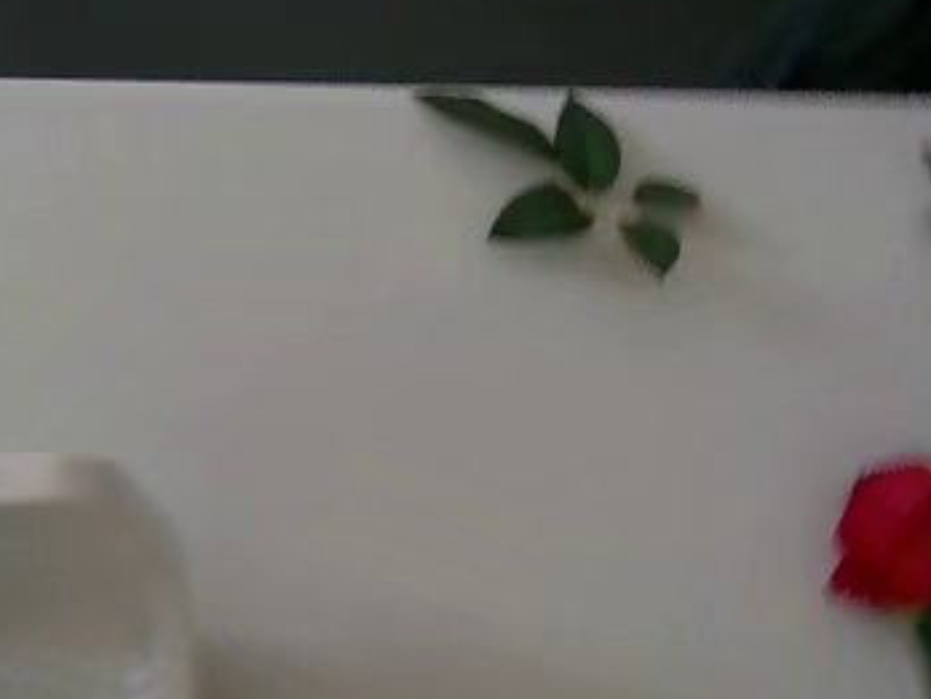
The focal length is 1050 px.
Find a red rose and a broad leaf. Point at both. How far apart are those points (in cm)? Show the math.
Red rose: at (892, 534), depth ~ 44.4 cm
Broad leaf: at (544, 212), depth ~ 48.7 cm
Gap across the image ~ 20.2 cm
Depth gap = 48.7 - 44.4 = 4.3 cm
Straight-line distance = sqrt(gap across the image**2 + depth gap**2) = sqrt(20.2**2 + 4.3**2) = 20.7 cm
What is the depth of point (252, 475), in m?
0.426
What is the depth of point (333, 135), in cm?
48.5
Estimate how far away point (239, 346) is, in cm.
44.2
